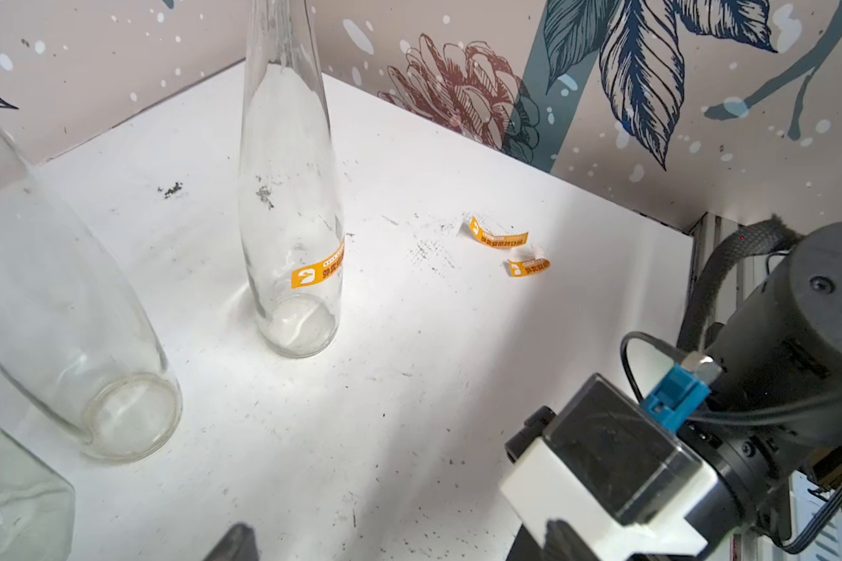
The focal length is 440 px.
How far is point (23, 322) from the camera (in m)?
0.206
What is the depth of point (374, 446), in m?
0.356
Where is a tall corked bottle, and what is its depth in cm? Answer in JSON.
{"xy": [289, 173], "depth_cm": 26.5}
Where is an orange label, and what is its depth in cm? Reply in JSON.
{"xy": [315, 273], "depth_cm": 31.5}
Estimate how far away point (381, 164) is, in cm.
58.9
